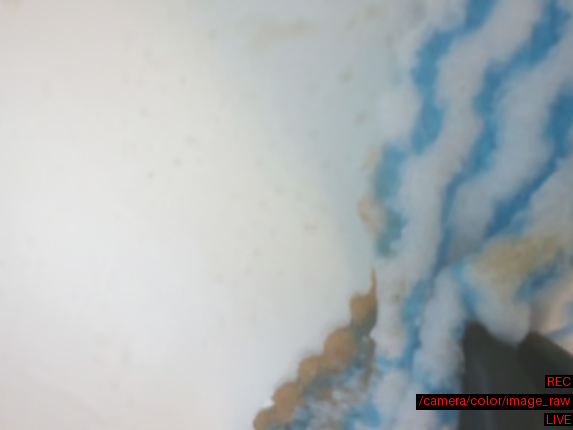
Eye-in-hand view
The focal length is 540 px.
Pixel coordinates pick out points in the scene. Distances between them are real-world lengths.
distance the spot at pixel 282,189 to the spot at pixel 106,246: 1.8 inches
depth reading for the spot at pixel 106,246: 5.1 inches
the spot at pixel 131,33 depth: 4.3 inches
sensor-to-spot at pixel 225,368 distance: 5.3 inches
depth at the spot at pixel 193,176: 4.6 inches
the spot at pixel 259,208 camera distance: 4.6 inches
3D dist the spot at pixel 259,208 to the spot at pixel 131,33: 1.7 inches
